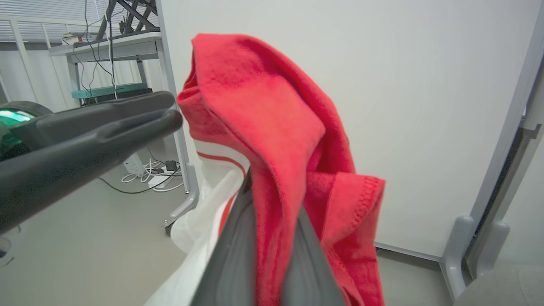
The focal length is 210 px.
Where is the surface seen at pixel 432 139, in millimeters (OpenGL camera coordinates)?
(416, 33, -520)

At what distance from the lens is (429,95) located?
19.29 inches

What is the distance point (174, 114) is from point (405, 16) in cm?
56.5

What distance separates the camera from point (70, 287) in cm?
65.0

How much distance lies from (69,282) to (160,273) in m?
0.313

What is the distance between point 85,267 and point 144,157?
931 millimetres

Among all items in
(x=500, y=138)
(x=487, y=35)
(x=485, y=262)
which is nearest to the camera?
(x=487, y=35)

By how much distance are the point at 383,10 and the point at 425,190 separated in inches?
18.89

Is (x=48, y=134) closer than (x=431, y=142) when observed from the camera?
Yes

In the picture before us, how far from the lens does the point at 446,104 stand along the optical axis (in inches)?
18.98

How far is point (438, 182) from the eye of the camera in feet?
1.805

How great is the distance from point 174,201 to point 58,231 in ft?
1.653

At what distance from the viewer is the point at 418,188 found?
1.898 feet

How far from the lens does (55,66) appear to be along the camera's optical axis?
5.115 feet

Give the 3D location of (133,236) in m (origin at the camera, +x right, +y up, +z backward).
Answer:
(-0.576, -0.355, -0.863)

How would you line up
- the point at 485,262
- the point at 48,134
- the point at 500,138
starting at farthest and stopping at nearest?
the point at 485,262
the point at 500,138
the point at 48,134

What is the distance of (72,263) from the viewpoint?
74.0cm

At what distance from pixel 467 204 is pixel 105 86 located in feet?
6.893

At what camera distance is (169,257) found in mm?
760

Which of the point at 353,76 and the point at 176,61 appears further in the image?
the point at 176,61

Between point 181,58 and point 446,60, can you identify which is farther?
point 181,58

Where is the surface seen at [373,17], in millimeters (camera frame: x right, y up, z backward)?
(245, 318, -479)

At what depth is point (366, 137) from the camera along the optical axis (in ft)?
1.923
